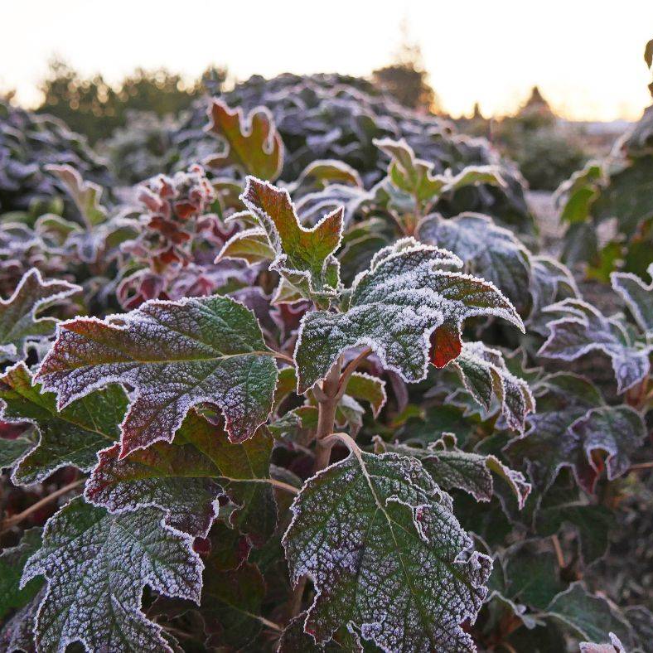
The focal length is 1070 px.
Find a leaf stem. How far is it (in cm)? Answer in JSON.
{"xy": [41, 504], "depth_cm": 56.1}
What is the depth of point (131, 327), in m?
0.469
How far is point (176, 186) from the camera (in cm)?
64.5
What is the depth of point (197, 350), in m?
0.475
